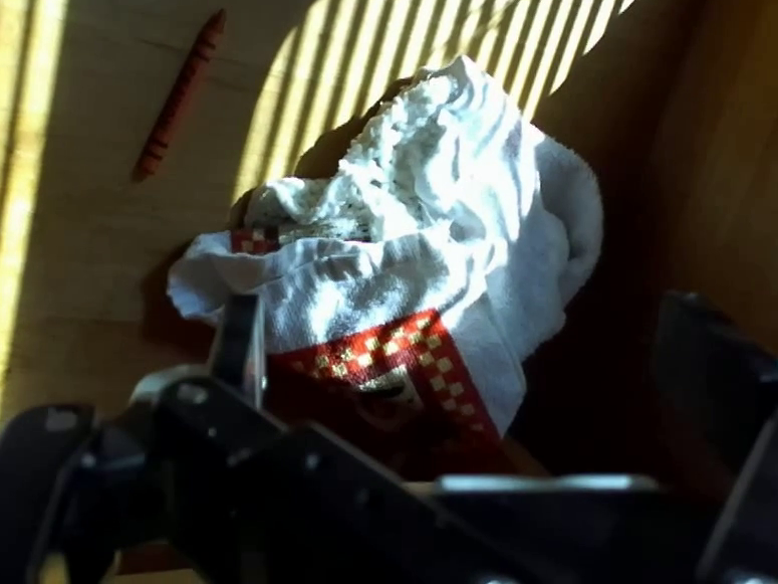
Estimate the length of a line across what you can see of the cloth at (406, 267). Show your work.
True size ~ 17.6 cm
Opposite edges: (312, 380), (528, 124)
Apparent size = sqrt((528 - 312)**2 + (380 - 124)**2) = 335 px
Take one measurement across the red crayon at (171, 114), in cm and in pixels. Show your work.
True size ~ 9.0 cm
Opposite edges: (140, 179), (222, 9)
Apparent size = sqrt((222 - 140)**2 + (179 - 9)**2) = 189 px
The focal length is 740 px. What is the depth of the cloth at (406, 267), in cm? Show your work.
Distance from the camera = focal length * true size / apparent size = 740 * 17.6 / 335 = 38.9 cm
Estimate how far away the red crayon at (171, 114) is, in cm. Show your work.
Distance from the camera = focal length * true size / apparent size = 740 * 9.0 / 189 = 35.2 cm
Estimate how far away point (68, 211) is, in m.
0.351
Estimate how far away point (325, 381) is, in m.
0.382
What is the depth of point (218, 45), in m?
0.353
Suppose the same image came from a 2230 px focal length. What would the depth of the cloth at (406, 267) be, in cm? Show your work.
Distance from the camera = focal length * true size / apparent size = 2230 * 17.6 / 335 = 117.2 cm
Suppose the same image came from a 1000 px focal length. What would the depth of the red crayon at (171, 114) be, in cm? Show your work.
Distance from the camera = focal length * true size / apparent size = 1000 * 9.0 / 189 = 47.6 cm
